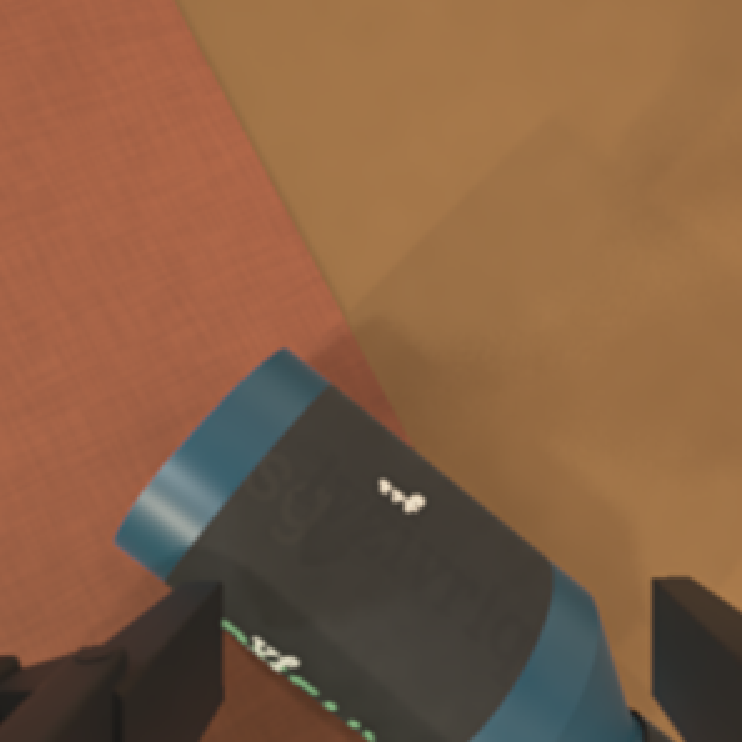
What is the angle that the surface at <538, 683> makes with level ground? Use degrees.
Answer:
7°
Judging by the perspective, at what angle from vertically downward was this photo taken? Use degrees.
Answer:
13°
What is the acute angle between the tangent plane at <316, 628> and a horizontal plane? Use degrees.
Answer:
31°
